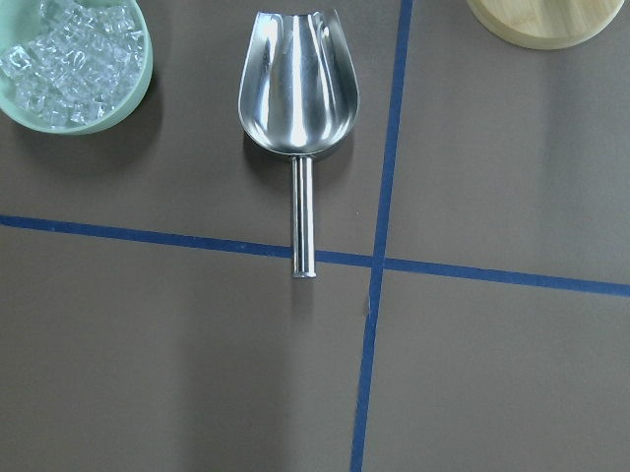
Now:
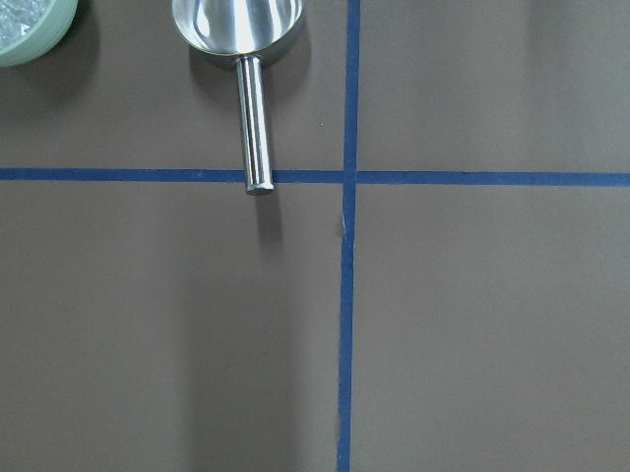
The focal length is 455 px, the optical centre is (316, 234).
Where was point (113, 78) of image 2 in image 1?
[172, 151]
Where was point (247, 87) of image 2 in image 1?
[300, 182]
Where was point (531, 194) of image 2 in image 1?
[536, 294]
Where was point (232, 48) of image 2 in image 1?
[290, 146]
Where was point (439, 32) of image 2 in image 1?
[467, 143]
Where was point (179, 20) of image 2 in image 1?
[243, 114]
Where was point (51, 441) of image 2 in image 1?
out of view
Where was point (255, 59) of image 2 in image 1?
[309, 159]
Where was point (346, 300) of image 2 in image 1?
[366, 374]
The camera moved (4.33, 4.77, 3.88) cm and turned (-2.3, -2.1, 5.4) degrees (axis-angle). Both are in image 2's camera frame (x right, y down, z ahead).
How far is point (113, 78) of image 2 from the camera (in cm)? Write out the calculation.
Match in image 1: (172, 151)
Lens distortion: small
Corrected for the turn = (172, 151) rotated by (2.3, 2.1, -5.4) degrees = (181, 146)
Parallax in x = 181 - 113 = 68 px
Pixels from centre = 181 - 316 = -135 px
Depth = (focal length * move right - pixels from centre * move ahead) / parallax = (455 * 4.33 - (-135) * 3.88) / 68 = (1970.15 - (-523.8)) / 68 = 2493.95 / 68 = 36.7 cm
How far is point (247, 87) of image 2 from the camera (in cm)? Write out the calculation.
Match in image 1: (300, 182)
Lens distortion: small
Corrected for the turn = (300, 182) rotated by (2.3, 2.1, -5.4) degrees = (311, 164)
Parallax in y = 164 - 87 = 77 px
Pixels from centre = 164 - 234 = -70 px
Depth = (focal length * move down - pixels from centre * move ahead) / parallax = (455 * 4.77 - (-70) * 3.88) / 77 = (2170.35 - (-271.6)) / 77 = 2441.95 / 77 = 31.7 cm
